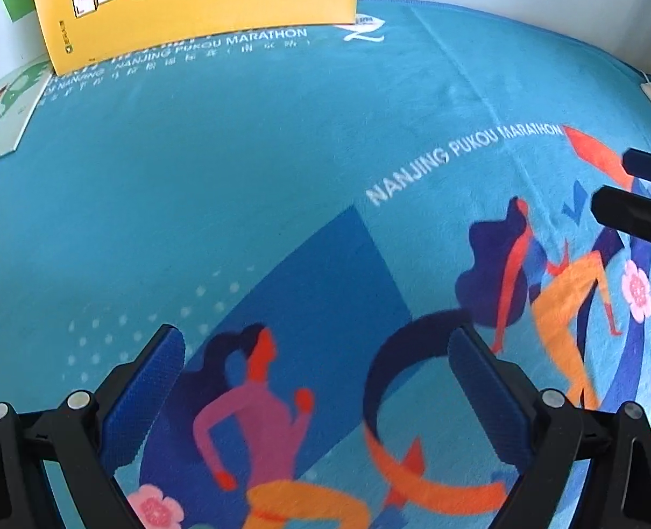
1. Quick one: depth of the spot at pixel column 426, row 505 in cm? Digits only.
12.8
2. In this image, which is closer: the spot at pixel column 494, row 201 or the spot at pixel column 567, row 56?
spot at pixel column 494, row 201
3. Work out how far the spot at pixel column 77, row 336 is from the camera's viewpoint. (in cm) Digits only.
14.5
